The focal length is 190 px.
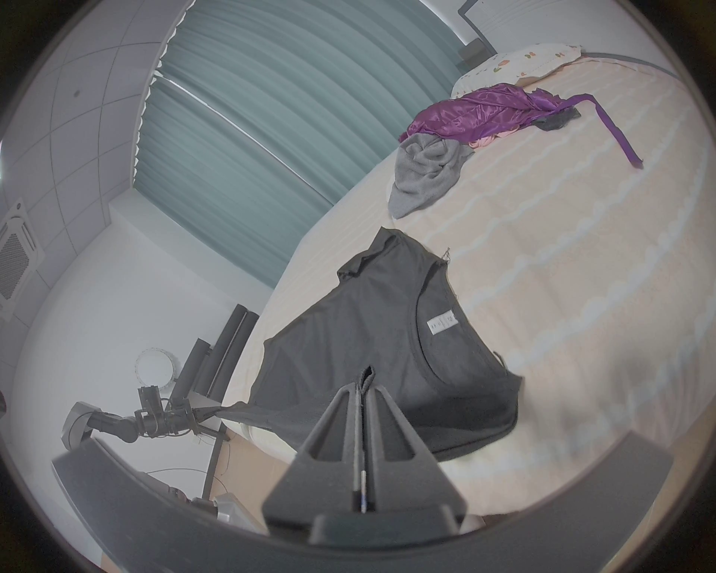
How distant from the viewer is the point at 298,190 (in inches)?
64.39

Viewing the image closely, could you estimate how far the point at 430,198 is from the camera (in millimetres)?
350

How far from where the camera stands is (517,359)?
124mm

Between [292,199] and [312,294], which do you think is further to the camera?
[292,199]

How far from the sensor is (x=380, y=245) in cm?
40.0

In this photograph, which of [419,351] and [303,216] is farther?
[303,216]

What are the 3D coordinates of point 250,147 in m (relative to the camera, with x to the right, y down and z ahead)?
(-0.952, -1.233, 1.349)

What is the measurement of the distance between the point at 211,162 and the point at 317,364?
87.76 inches

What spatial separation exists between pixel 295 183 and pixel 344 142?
580mm

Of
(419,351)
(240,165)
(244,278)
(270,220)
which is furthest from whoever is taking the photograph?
(244,278)

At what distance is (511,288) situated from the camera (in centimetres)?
16.0

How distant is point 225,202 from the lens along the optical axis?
1756 mm

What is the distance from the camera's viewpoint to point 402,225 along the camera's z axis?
0.40 meters

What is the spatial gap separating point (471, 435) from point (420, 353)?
0.317 ft

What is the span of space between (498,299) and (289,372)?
1.330 ft

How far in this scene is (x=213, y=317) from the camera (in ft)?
6.57

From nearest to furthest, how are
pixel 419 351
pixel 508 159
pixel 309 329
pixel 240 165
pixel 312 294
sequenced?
1. pixel 419 351
2. pixel 508 159
3. pixel 309 329
4. pixel 312 294
5. pixel 240 165

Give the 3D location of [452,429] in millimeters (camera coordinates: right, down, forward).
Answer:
(75, 114, 121)

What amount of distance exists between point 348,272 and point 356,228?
0.23 metres

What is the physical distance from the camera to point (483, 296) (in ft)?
0.60

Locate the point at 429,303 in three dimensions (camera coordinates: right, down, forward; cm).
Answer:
(9.2, 2.3, 23.5)

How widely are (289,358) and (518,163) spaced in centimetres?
60.3

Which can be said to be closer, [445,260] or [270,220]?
[445,260]
